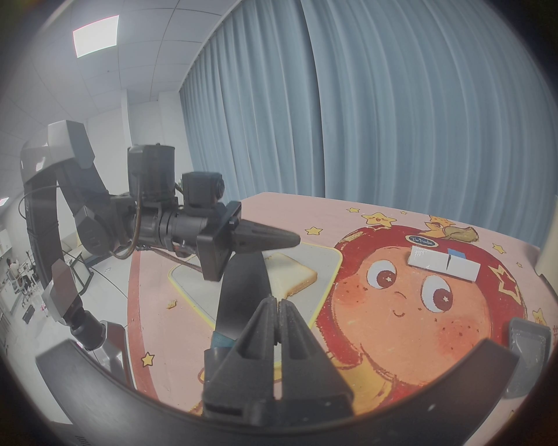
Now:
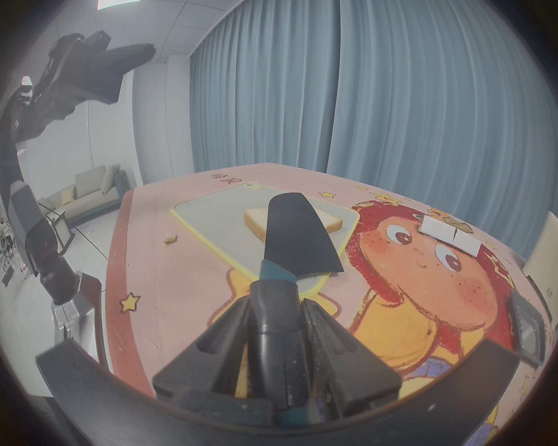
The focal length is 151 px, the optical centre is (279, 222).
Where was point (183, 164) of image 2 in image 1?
hidden
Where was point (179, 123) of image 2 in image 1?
[180, 157]
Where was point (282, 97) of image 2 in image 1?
[269, 120]
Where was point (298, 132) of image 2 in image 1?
[291, 151]
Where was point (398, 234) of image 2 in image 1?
[380, 275]
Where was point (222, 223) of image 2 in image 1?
[211, 286]
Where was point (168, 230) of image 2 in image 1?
[169, 296]
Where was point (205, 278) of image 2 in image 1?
[196, 341]
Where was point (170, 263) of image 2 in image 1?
[172, 327]
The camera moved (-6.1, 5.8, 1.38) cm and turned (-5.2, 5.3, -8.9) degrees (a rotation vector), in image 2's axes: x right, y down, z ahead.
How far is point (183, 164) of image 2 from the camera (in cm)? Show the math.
Same point in image 1: hidden, so can't triangulate
Depth by eye ≈ 264.5 cm
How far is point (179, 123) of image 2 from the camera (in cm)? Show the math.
Same point in image 1: (180, 157)
Lens distortion: too large to triangulate
Depth by eye ≈ 221.7 cm
